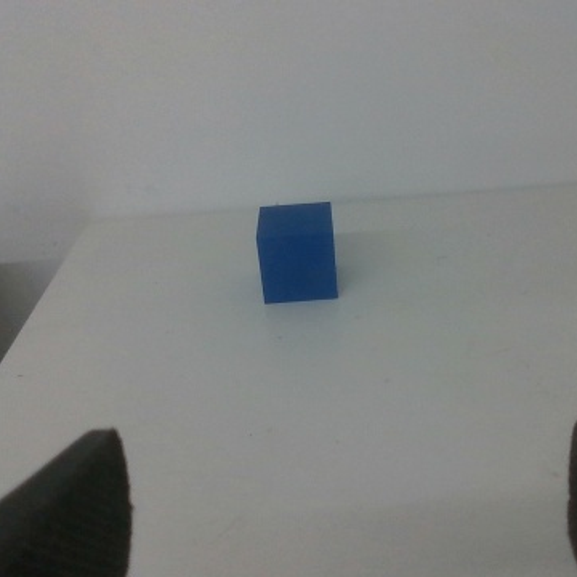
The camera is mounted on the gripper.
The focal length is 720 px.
Can you tell how far the blue cube is from the camera? Use m. Format: JSON
Answer:
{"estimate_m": 0.472}
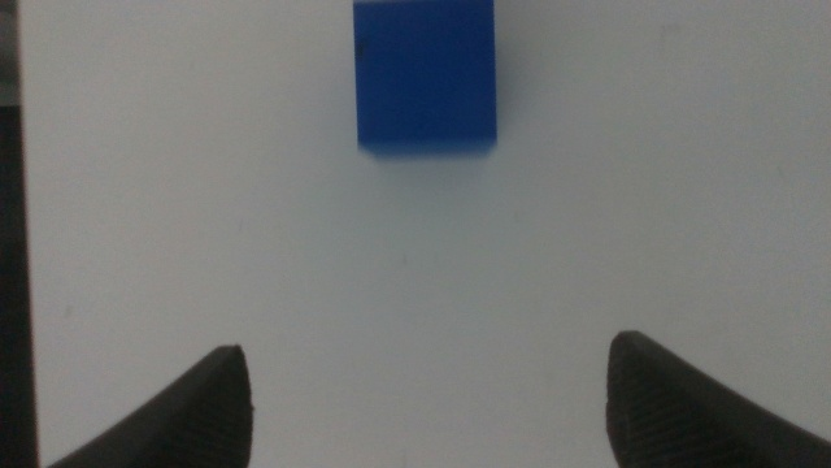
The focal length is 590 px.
Can you tell how far the blue cube is from the camera? Use m. Format: JSON
Answer:
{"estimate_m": 0.213}
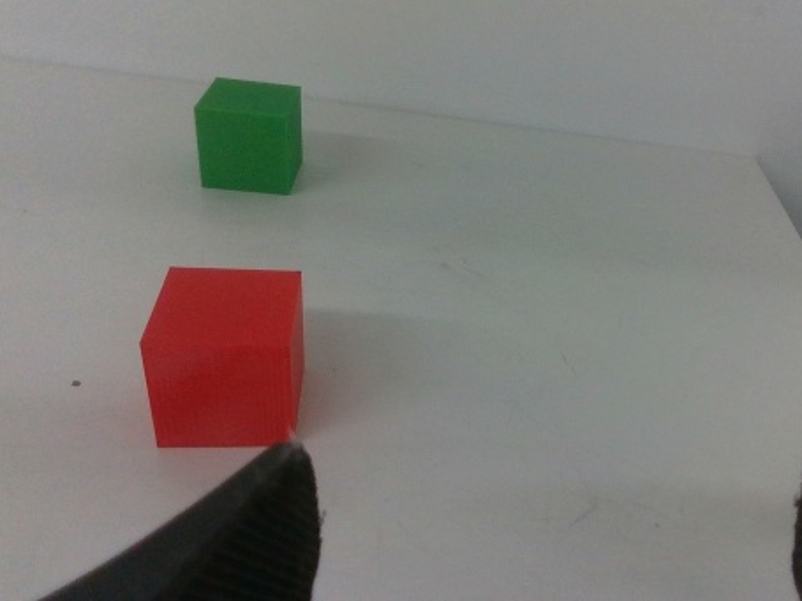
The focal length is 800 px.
Can you tell how far the red cube at 224,355 is from the camera? Use m. Format: JSON
Answer:
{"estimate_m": 0.290}
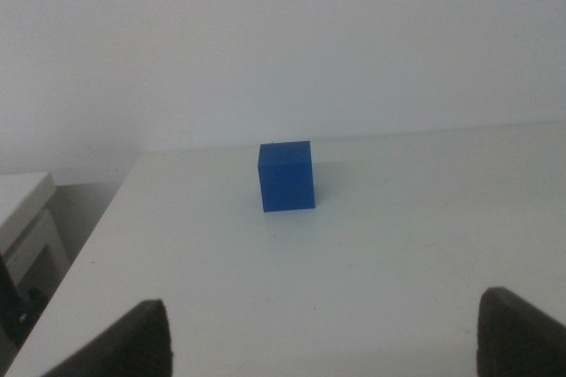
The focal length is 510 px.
Can you tell how far the blue cube is from the camera? Use m. Format: JSON
Answer:
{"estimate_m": 0.472}
